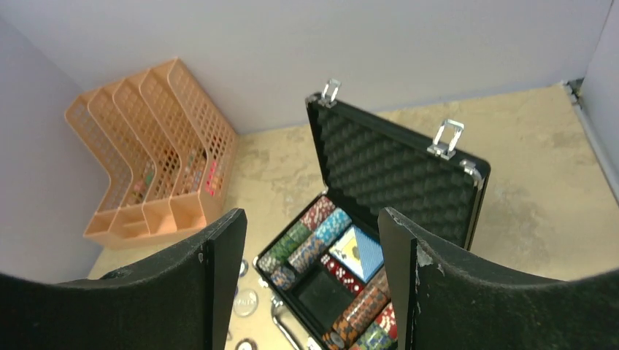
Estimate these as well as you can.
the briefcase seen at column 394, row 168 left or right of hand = right
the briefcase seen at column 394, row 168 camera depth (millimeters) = 439
